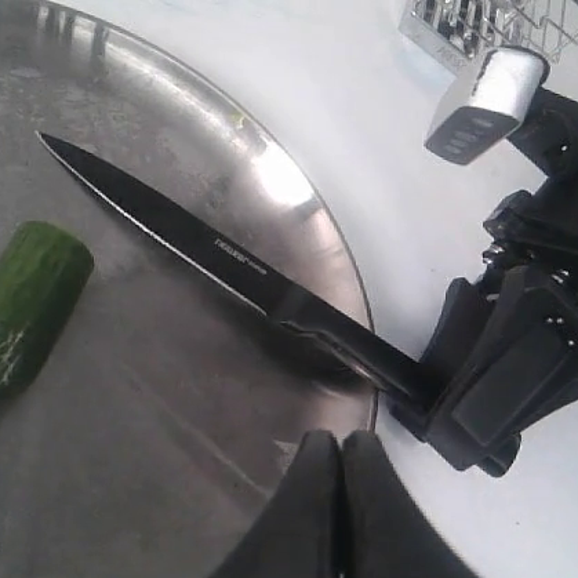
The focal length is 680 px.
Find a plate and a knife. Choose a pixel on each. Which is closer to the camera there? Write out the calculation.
Plate: pixel (108, 486), depth ≈ 22.9 cm
Knife: pixel (228, 262), depth ≈ 26.5 cm
Compare the depths: 22.9 < 26.5
Closer to the camera: plate
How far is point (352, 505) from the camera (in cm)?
9.0
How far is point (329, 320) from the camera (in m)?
0.261
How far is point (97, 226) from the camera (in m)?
0.263
